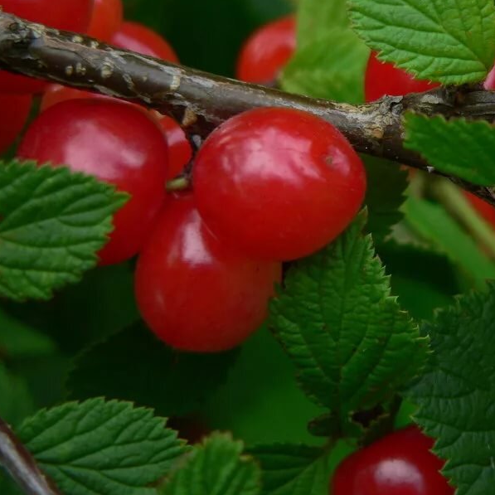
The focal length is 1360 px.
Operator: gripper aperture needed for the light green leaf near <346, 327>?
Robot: 1.3 cm.
